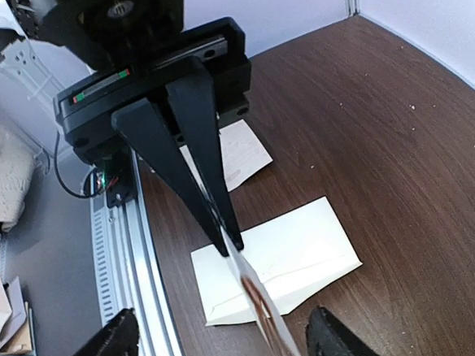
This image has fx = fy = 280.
* **L/R offset to the envelope at 300,250:** Right: 10.9 cm
* **the envelope at 300,250 camera range:** 35.6 cm
